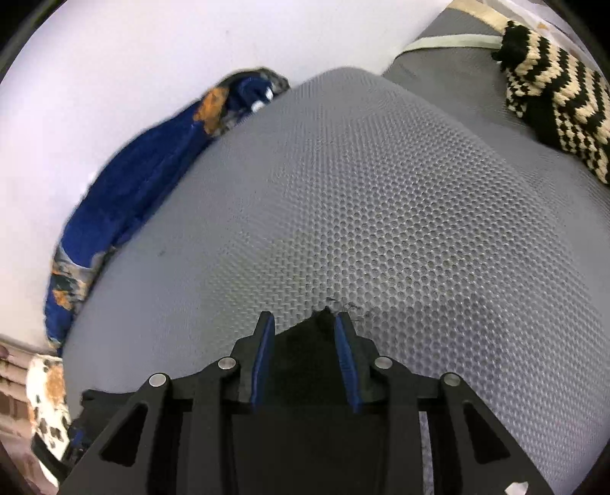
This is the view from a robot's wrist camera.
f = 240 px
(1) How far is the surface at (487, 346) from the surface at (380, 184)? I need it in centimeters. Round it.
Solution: approx 13 cm
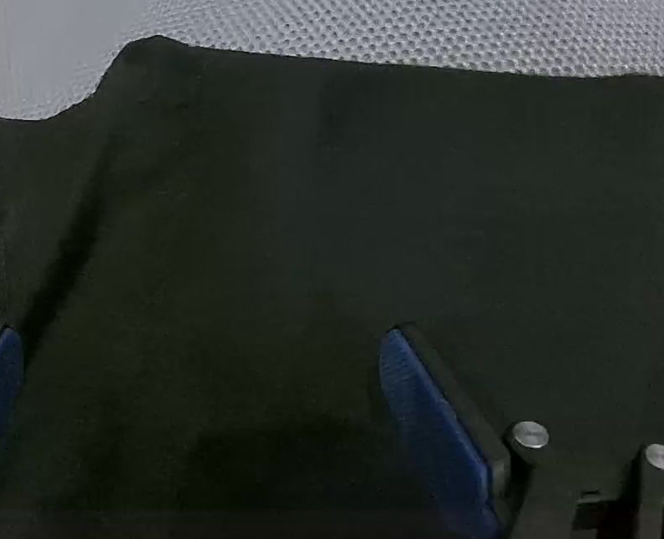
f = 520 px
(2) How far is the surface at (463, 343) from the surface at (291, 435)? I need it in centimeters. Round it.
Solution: approx 6 cm
